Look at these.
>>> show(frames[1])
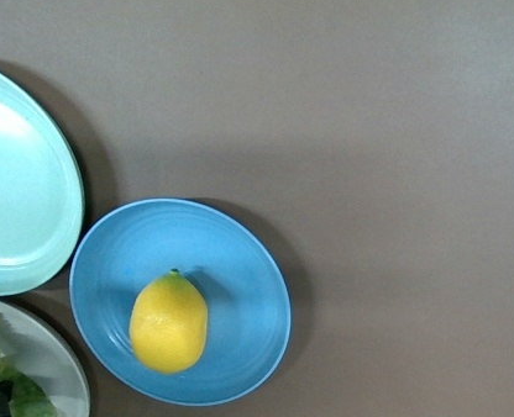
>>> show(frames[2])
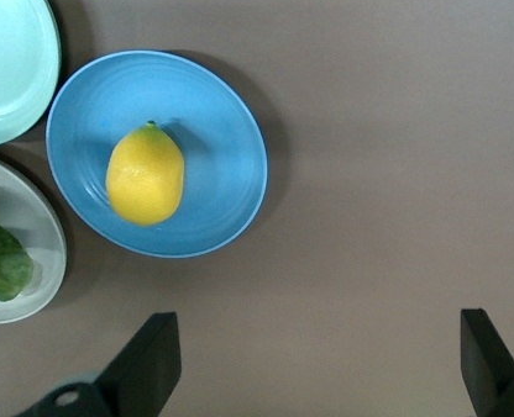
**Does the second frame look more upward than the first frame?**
no

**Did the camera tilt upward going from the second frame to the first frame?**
yes

